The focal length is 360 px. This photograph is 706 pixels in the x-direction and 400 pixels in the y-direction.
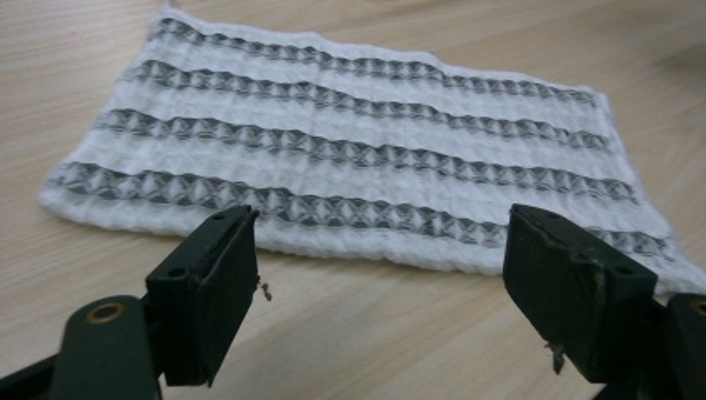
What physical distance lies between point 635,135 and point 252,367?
0.251 meters

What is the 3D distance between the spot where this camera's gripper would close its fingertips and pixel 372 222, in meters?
0.034

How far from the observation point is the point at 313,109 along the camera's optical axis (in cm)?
18.0

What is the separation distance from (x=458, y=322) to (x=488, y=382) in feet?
0.073

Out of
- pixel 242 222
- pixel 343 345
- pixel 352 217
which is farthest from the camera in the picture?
pixel 352 217

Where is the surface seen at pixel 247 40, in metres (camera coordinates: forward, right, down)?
(0.206, -0.061, -0.091)

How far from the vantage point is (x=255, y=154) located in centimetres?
15.9

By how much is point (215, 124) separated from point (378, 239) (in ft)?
0.304

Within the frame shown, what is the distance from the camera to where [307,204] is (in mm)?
148

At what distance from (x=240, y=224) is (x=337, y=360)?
0.213 ft

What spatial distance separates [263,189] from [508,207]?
4.31 inches

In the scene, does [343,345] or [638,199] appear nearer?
[343,345]

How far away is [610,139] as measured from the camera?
207mm

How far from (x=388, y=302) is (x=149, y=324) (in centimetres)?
9.2

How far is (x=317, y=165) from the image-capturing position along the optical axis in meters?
0.160

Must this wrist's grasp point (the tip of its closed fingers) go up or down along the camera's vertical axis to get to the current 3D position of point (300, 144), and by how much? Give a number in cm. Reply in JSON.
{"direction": "up", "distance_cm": 3.3}

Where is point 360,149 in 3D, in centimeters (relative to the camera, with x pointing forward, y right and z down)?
(16.9, 0.3, -2.4)

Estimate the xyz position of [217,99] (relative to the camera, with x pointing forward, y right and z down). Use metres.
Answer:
(0.180, -0.068, -0.051)

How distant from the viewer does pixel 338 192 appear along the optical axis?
0.154m

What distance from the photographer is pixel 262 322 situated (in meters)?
0.128

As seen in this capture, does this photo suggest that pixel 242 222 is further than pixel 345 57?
No

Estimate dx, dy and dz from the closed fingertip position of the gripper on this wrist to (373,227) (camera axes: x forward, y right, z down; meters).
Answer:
(0.033, -0.001, 0.004)

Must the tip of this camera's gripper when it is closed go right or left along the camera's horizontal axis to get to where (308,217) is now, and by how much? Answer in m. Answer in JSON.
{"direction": "left", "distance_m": 0.027}

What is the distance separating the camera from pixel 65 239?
0.134 meters

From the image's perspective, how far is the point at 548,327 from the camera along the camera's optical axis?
0.259 ft

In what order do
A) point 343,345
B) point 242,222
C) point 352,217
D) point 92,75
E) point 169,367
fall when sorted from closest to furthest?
point 169,367, point 242,222, point 343,345, point 352,217, point 92,75

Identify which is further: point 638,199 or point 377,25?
point 377,25
